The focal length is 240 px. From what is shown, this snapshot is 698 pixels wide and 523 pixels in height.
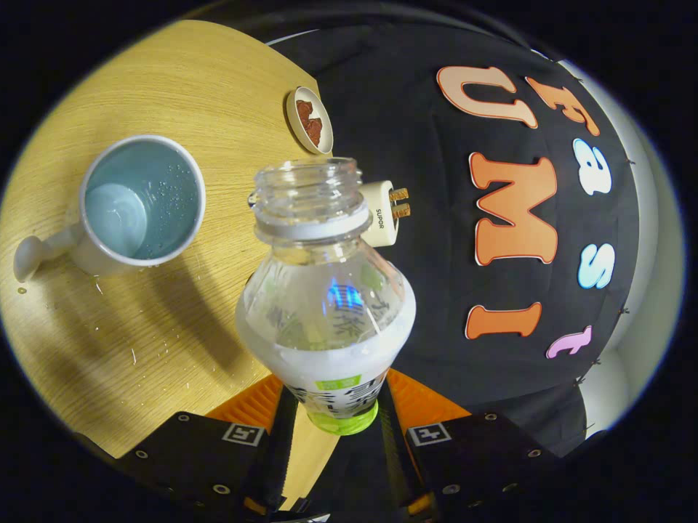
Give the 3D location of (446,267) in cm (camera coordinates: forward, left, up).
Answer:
(64.9, -28.3, -1.8)

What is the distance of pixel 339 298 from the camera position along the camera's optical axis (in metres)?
0.070

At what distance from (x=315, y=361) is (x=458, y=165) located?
2.205 feet

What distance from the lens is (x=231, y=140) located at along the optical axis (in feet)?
0.992

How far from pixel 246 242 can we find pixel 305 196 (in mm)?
308

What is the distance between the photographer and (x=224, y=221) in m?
0.298

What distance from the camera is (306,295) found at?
0.228ft

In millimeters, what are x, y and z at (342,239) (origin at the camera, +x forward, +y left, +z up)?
(68, 2, 7)

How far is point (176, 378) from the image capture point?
0.625 feet

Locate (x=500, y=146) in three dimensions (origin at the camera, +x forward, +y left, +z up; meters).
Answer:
(0.494, -0.430, 0.377)

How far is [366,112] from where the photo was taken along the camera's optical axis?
58.3cm

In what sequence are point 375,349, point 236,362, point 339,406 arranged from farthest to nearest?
point 236,362, point 339,406, point 375,349

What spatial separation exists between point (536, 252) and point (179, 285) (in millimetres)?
819

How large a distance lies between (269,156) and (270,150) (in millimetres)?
17

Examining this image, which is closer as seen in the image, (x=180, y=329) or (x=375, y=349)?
(x=375, y=349)

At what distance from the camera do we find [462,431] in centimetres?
6.1

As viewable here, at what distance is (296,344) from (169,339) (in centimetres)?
23.9

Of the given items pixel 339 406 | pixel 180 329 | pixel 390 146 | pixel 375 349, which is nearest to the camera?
pixel 375 349

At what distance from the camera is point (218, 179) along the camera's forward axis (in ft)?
0.938

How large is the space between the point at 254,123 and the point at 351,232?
44.0cm

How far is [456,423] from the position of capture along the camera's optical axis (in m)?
0.067

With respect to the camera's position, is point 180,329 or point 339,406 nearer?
point 339,406

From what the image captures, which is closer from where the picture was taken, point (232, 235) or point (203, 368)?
point (203, 368)
